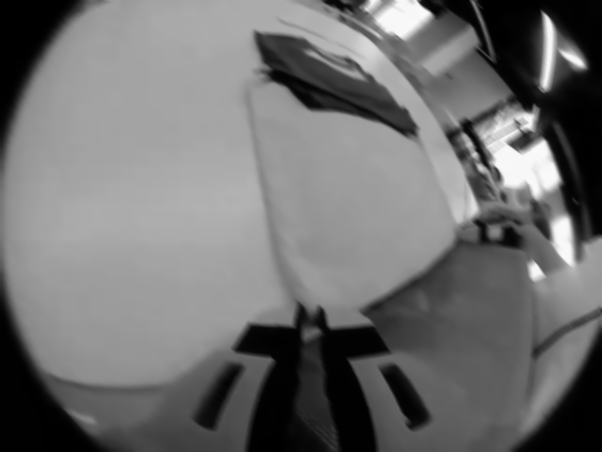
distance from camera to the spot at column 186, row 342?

7.9 centimetres

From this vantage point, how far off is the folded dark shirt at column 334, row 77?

25.6 centimetres

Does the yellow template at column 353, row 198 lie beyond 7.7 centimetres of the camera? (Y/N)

Y

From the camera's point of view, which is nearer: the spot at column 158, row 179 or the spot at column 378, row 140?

the spot at column 158, row 179

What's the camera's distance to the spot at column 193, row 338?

8.2 centimetres

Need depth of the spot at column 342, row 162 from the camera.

18.3 centimetres

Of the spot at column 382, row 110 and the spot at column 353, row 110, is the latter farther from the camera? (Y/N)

N

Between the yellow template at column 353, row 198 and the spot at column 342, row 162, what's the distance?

3.6 centimetres

